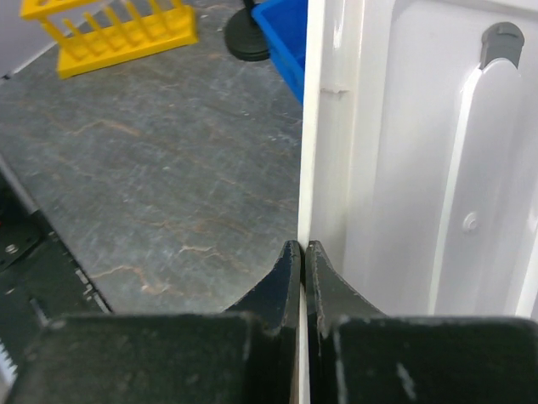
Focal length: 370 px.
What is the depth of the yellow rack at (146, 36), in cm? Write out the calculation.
Actual span ≈ 22.2 cm
Edges: (54, 39), (197, 39)
Apparent span = 197 − 54 = 143 px
Distance from the camera = focal length × actual span ÷ apparent span = 370 × 22.2 ÷ 143 = 57.4 cm
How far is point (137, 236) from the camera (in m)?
0.47
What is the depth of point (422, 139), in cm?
16.0
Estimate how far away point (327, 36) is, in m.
0.13
